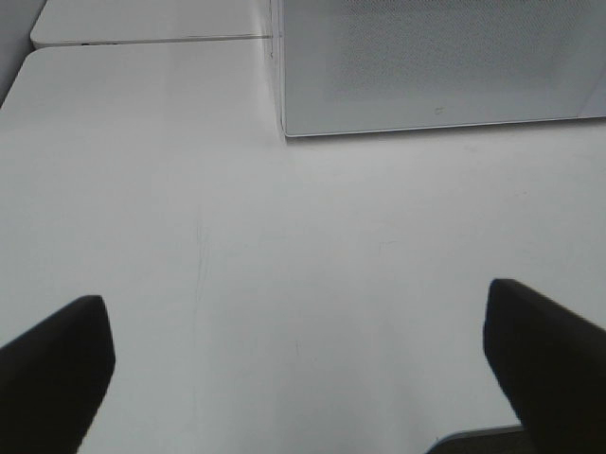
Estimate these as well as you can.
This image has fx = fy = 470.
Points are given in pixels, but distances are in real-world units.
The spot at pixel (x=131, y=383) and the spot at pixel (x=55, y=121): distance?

36.8 centimeters

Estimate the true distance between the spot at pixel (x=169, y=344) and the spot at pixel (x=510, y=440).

25.7 centimeters

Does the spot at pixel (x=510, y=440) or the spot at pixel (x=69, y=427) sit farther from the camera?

the spot at pixel (x=510, y=440)

